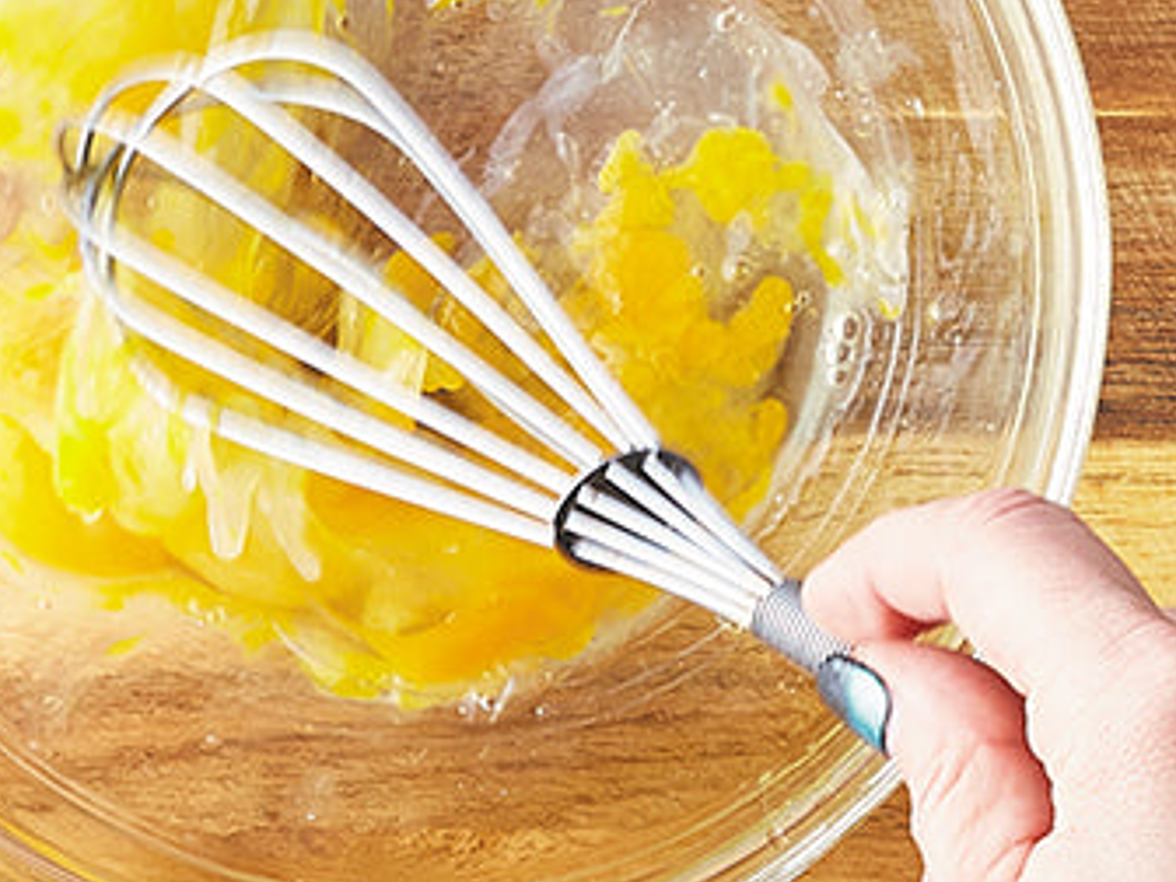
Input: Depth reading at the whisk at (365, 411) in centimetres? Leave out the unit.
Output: 51.9
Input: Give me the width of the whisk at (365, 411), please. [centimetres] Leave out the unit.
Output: 4.7
